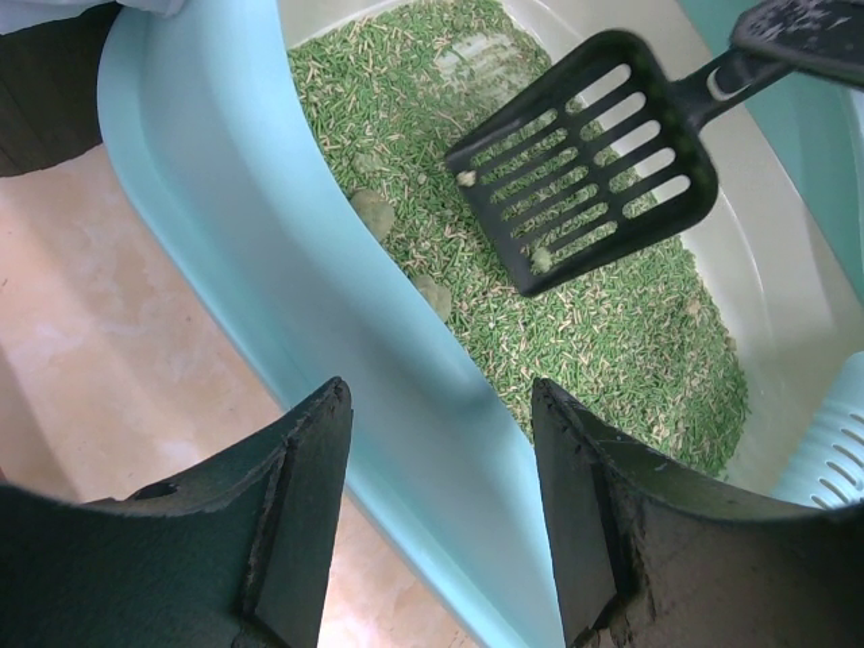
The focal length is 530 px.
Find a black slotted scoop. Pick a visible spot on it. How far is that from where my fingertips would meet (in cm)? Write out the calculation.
Where the fingertips would meet: at (442, 392), depth ~ 14.9 cm
Black slotted scoop: at (562, 208), depth ~ 28.3 cm
Forward = object depth - fingertip depth = 28.3 - 14.9 = 13.4 cm
Right of the fingertips ~ 6.5 cm
Down from the fingertips ~ -8.2 cm
Distance = sqrt(forward**2 + right**2 + down**2) = sqrt(13.4**2 + 6.5**2 + (-8.2)**2) = 17.0 cm
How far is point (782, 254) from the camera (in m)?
0.36
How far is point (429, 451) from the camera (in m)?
0.17
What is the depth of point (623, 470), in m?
0.08
